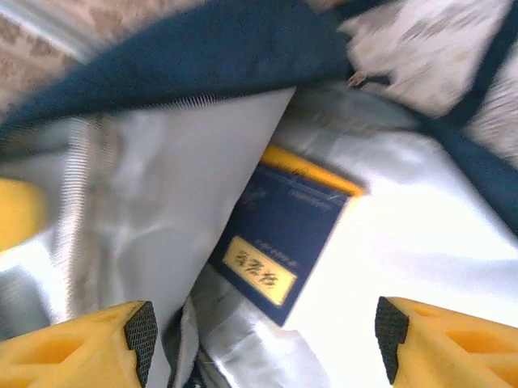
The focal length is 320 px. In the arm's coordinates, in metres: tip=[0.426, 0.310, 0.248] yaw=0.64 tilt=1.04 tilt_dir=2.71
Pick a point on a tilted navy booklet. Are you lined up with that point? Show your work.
Tilted navy booklet: pixel (279, 234)
Spot straight below the gripper: (424, 321)
Offset right in the picture ≈ -0.110 m
Offset up in the picture ≈ 0.082 m
Picture right, in the arm's axes = (cos(yaw), sin(yaw)) = (cos(0.64), sin(0.64)) = (0.802, 0.597)
Picture up, in the arm's axes = (-sin(yaw), cos(yaw)) = (-0.597, 0.802)
Move = offset right × picture right + offset up × picture up = -0.110 × (0.802, 0.597) + 0.082 × (-0.597, 0.802) = (-0.137, 0.000) m
New position = tip + move = (0.426, 0.310) + (-0.137, 0.000) = (0.289, 0.310) m
Length of the move = √((-0.137)² + 0.000²) = 0.137 m
Lined up (within 0.02 m)? 0.137 ≥ 0.02, so no
